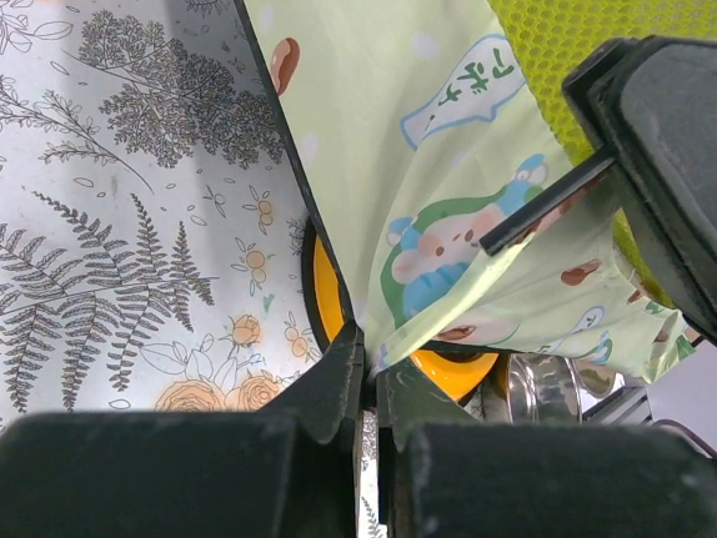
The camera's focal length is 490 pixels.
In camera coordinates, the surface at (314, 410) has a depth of 8.2 centimetres.
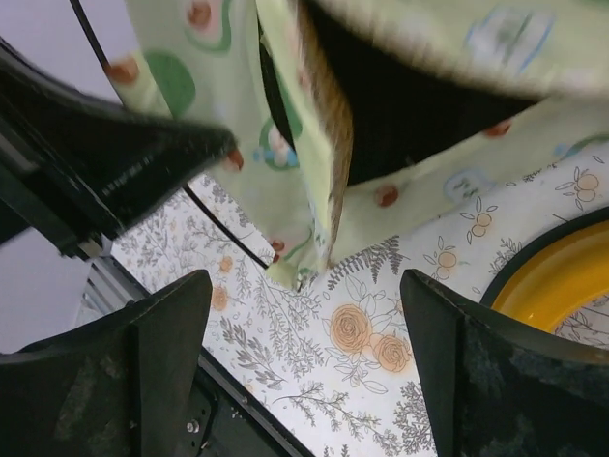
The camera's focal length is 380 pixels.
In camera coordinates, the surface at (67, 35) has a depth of 53.8 centimetres.
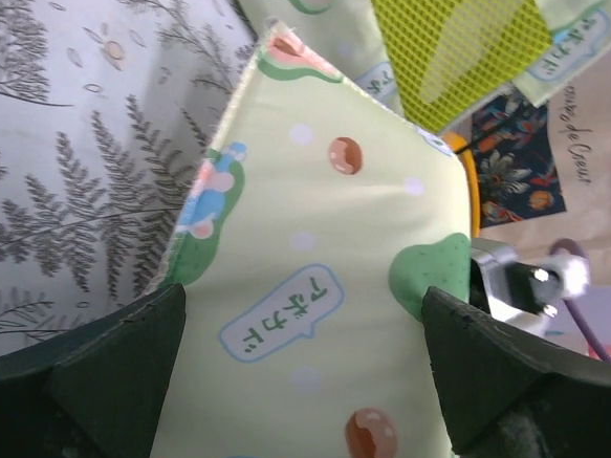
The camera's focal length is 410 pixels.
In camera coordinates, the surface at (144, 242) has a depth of 18.3 centimetres.
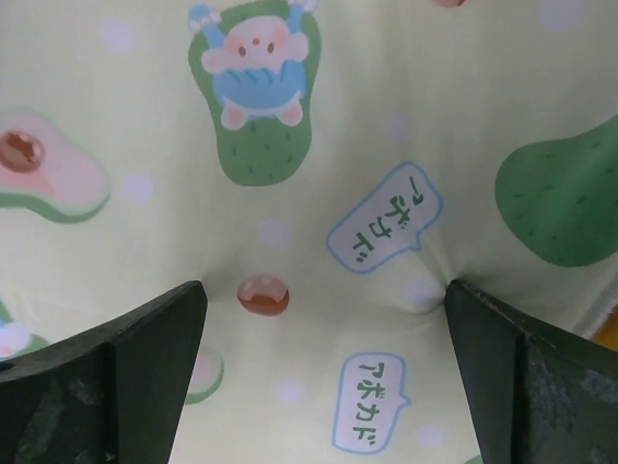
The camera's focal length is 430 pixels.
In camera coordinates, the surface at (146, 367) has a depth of 10.4 centimetres.
